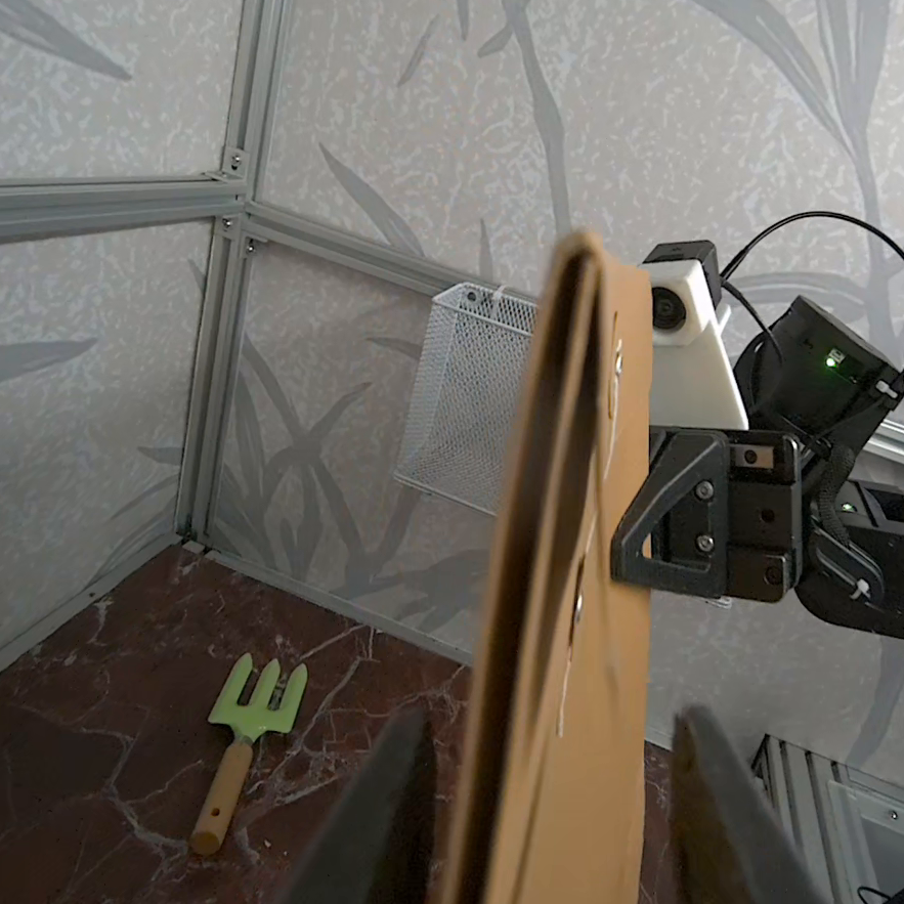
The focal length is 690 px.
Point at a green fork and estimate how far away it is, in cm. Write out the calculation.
Position in the image: (250, 720)
Edges: (188, 842), (279, 665)
Span in pixels = sqrt((279 - 188)^2 + (842 - 665)^2) = 199 px
Actual span: about 17.1 cm
Depth = focal length * actual span / span in pixels = 690 * 17.1 / 199 = 59.3 cm
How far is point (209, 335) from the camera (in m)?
0.786
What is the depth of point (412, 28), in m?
0.694
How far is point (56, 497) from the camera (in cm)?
65.5
